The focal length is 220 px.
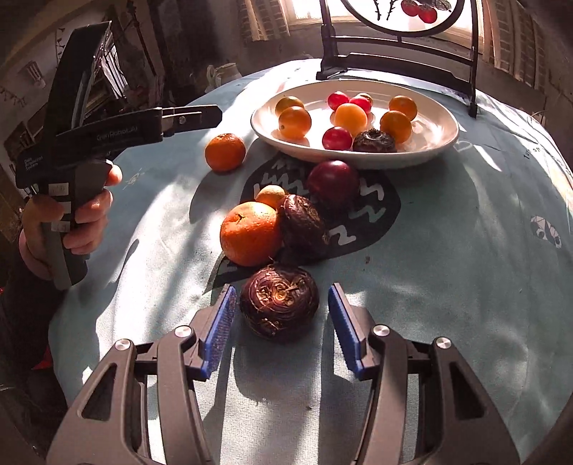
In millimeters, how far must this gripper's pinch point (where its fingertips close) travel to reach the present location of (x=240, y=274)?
38

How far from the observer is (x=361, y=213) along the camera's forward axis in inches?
6.50

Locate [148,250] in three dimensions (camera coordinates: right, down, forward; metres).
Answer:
(-0.129, 0.016, 0.181)

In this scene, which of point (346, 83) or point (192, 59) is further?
point (192, 59)

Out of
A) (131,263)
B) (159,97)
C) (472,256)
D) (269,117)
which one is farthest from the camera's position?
(159,97)

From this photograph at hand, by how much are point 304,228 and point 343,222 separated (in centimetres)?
5.1

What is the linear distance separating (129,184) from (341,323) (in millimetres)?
345

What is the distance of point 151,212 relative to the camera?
0.707 ft

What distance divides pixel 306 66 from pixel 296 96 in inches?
14.09

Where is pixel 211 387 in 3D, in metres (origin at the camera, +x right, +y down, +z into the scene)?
(-0.043, 0.092, 0.103)

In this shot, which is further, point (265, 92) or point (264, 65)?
point (264, 65)

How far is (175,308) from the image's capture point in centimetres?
14.0

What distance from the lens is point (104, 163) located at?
0.131 m

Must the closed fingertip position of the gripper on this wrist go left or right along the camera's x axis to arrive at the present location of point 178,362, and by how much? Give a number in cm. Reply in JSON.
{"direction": "left", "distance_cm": 3.6}

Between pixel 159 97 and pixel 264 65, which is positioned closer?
pixel 264 65

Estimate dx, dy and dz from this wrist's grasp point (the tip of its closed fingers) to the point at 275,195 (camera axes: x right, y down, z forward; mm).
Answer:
(-7, -64, 32)

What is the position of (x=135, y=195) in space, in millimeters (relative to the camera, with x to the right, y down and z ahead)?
(-203, -52, 249)

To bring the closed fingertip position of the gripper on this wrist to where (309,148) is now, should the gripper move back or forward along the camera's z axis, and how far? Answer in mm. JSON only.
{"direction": "forward", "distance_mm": 36}

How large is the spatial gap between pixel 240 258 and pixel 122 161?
1.262ft

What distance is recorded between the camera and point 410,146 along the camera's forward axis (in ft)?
0.639

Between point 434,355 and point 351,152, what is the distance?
0.463ft

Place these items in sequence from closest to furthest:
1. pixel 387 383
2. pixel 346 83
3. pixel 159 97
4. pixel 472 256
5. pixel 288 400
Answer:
pixel 387 383
pixel 288 400
pixel 472 256
pixel 346 83
pixel 159 97

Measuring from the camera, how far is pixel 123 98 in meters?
2.181

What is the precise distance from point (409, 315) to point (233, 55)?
5.552 ft

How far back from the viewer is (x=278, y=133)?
0.248m

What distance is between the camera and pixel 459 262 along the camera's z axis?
11.8cm

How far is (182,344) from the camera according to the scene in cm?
6.8
